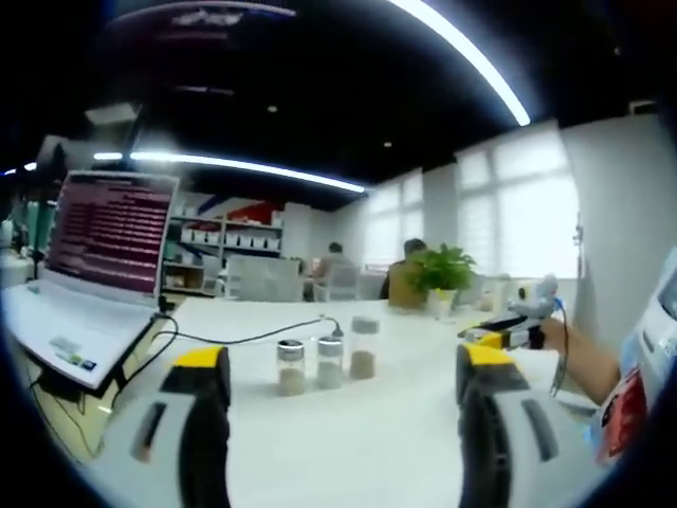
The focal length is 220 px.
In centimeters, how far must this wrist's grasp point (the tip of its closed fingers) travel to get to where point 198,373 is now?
8.2

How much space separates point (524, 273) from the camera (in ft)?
6.073

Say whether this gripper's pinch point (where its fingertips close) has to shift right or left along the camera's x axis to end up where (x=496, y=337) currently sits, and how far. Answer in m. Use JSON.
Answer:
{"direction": "right", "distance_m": 0.234}

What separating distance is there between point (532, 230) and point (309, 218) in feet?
16.216

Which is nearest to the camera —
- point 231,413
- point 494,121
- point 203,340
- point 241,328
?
point 231,413

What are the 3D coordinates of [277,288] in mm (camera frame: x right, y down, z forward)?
(-506, 282, 1615)

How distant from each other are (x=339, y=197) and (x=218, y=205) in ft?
10.112

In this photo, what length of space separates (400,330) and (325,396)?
1.676 ft

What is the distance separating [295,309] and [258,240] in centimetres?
426.4

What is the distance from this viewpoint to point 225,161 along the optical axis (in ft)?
10.037

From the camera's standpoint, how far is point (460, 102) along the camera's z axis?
6.224 ft

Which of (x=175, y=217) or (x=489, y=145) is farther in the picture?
(x=175, y=217)

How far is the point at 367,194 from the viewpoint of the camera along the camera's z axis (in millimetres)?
4759

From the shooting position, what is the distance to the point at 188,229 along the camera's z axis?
419.1 centimetres

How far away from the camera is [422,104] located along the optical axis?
210.5cm

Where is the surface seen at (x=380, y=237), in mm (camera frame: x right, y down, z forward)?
(702, -268, 4251)

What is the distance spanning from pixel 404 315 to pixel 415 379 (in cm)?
67.7

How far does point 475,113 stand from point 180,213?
231.57 inches

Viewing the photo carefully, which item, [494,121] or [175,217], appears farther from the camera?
[175,217]

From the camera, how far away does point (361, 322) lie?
411 millimetres

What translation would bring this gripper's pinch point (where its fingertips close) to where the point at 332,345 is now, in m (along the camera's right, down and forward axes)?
(-0.017, 0.113, 0.236)

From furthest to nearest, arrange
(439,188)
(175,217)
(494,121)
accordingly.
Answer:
(175,217) > (439,188) > (494,121)

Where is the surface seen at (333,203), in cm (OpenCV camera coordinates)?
(-28.1, -129.2, 590.6)

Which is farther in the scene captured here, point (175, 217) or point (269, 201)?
point (269, 201)

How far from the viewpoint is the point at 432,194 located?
124.94 inches

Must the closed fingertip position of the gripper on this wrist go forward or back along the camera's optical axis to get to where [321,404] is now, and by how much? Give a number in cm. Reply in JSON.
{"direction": "forward", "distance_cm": 16.8}

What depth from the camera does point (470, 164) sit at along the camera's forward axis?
2539mm
